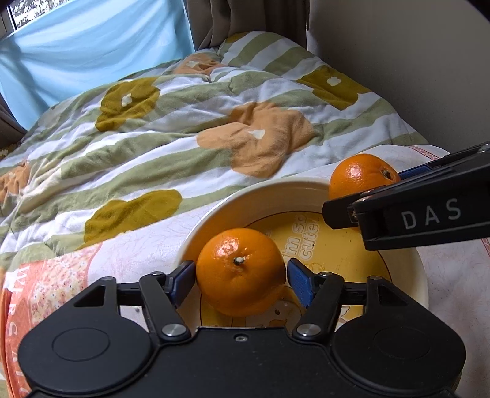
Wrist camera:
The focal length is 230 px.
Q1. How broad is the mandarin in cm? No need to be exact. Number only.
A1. 6

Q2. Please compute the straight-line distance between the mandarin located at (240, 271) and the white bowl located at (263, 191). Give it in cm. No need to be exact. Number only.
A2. 8

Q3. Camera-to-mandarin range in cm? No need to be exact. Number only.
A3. 13

